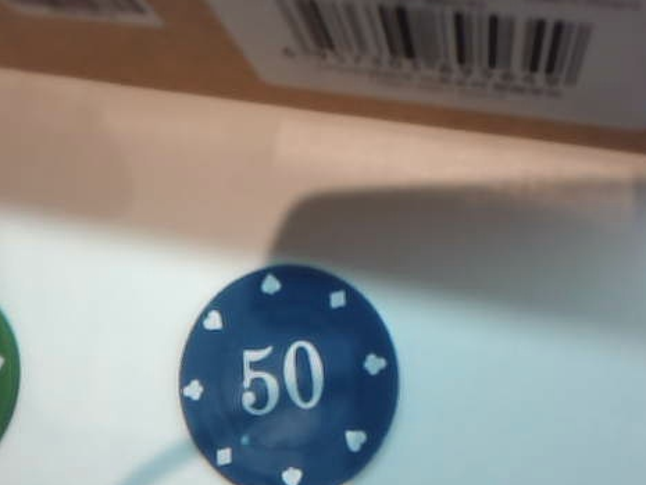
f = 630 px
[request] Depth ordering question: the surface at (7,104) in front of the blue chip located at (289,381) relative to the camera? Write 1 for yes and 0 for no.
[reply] 0
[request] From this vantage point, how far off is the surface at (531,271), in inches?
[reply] 4.0
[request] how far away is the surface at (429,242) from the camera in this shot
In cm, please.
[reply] 10.6
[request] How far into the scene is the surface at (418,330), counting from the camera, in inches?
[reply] 4.1
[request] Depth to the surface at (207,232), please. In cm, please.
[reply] 11.6
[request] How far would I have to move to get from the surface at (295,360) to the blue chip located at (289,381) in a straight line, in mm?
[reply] 4
